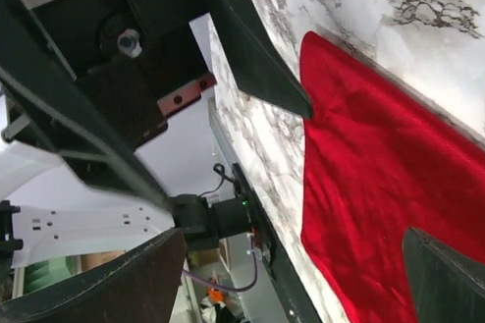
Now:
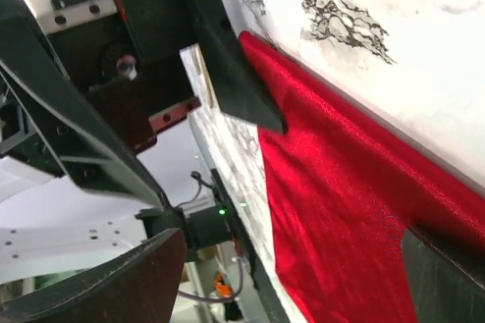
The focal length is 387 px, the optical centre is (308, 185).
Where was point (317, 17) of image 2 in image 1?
[403, 5]
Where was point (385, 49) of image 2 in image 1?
[474, 27]
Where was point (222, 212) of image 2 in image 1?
[244, 203]
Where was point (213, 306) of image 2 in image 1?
[205, 312]
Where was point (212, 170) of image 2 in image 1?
[234, 164]
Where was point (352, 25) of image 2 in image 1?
[442, 9]
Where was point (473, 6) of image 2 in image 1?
out of view
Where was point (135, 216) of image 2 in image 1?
hidden
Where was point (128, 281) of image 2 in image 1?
on the gripper
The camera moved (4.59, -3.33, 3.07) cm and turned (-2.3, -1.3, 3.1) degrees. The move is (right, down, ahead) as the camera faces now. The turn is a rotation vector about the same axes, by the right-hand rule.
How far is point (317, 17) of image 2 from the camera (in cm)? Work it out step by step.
In image 1: (403, 5)
Lens distortion: small
With the camera's turn undone = (403, 5) rotated by (2.3, 1.3, -3.1) degrees = (404, -21)
Parallax in x = 404 - 317 = 87 px
Pixels from centre = 404 - 308 = 96 px
Depth = (focal length * move right - pixels from centre * move ahead) / parallax = (387 * 4.59 - 96 * 3.07) / 87 = (1776.33 - 294.72) / 87 = 1481.61 / 87 = 17.0 cm
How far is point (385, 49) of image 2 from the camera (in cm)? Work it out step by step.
In image 1: (474, 27)
Lens distortion: small
With the camera's turn undone = (474, 27) rotated by (2.3, 1.3, -3.1) degrees = (478, -2)
Parallax in x = 478 - 385 = 93 px
Pixels from centre = 478 - 308 = 170 px
Depth = (focal length * move right - pixels from centre * move ahead) / parallax = (387 * 4.59 - 170 * 3.07) / 93 = (1776.33 - 521.9) / 93 = 1254.43 / 93 = 13.5 cm
